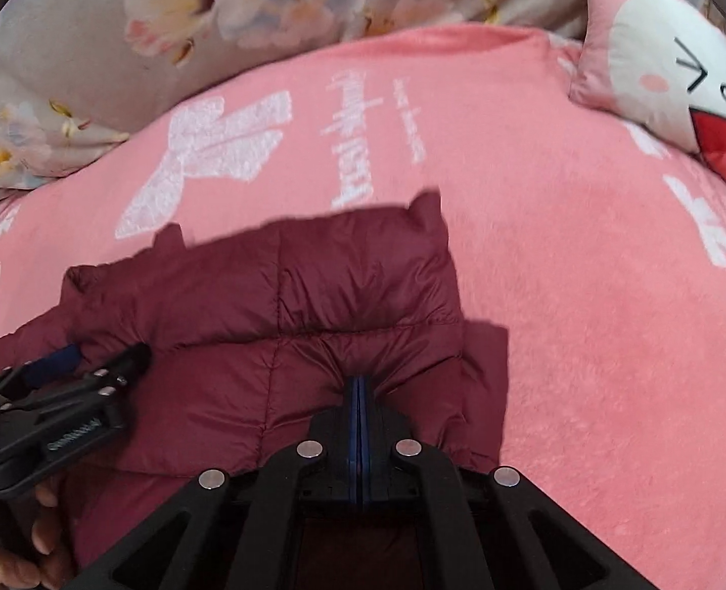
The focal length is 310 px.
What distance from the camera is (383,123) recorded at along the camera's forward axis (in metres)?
0.288

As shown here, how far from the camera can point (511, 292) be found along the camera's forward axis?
170mm

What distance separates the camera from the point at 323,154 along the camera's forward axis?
27.3cm

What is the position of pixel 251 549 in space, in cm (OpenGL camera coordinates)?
(-2.1, -4.7, -4.1)

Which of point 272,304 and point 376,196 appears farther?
point 376,196

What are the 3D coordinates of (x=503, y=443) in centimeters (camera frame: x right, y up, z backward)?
(6.7, -6.9, -12.7)

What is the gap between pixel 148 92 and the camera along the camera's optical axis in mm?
366

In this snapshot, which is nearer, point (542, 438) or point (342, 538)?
point (342, 538)

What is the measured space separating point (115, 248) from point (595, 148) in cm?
53.9

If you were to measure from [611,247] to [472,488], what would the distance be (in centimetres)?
20.4

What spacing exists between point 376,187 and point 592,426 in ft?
0.722

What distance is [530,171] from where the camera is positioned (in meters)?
0.223

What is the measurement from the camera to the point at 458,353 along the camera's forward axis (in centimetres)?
12.1

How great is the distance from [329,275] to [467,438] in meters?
0.086

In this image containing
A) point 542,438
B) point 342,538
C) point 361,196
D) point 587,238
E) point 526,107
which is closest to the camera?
point 342,538

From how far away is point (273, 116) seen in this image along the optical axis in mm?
334

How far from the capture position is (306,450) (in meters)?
0.073

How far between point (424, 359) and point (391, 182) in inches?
6.48

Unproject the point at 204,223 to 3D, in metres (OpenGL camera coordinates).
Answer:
(-0.143, 0.066, -0.255)

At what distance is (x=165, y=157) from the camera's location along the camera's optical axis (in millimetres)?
343

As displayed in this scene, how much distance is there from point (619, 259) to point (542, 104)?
0.790ft

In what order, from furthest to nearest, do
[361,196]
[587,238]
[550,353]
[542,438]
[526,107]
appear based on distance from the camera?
[526,107], [361,196], [587,238], [550,353], [542,438]

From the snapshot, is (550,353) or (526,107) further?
(526,107)
